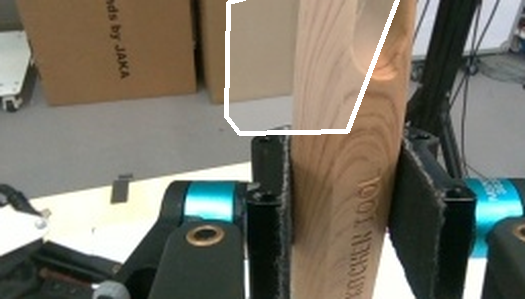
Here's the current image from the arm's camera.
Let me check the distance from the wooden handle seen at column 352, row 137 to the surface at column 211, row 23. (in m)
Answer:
about 1.75 metres
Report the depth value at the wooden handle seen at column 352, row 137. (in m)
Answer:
about 0.09 metres
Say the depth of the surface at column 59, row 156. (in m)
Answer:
about 1.67 metres
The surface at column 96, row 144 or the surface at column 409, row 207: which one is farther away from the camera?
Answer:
the surface at column 96, row 144
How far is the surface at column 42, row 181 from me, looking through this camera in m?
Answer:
about 1.56 metres
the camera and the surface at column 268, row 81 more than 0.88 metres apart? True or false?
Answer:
true
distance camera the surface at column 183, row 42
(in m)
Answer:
about 1.87 metres
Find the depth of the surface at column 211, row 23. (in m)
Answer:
about 1.76 metres
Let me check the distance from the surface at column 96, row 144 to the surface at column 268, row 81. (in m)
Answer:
about 0.76 metres
